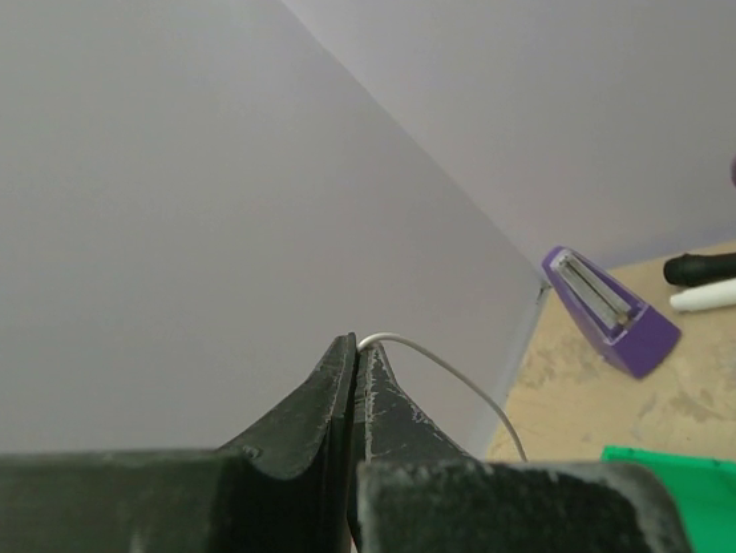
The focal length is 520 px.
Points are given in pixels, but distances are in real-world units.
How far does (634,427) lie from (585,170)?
402 millimetres

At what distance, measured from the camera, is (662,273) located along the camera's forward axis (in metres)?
0.81

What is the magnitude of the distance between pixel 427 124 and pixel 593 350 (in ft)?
1.57

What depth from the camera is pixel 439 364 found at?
846 millimetres

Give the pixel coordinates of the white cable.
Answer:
(453, 370)

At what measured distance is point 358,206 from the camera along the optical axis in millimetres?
864

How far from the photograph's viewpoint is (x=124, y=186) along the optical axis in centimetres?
67.6

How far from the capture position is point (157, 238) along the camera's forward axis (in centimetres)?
68.5

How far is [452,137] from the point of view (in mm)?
915

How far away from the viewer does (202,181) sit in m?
0.73

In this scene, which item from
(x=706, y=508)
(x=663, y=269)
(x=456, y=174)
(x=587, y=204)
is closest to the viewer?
(x=706, y=508)

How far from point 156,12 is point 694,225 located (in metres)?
0.88

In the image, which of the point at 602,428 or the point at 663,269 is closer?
the point at 602,428

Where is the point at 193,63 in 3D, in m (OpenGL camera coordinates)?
(-0.258, 0.315, -0.763)

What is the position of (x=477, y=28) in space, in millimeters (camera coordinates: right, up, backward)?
(159, 360, -736)

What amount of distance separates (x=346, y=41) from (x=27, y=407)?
0.70 m

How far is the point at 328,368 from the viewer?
4.63 inches

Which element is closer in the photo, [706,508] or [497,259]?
[706,508]
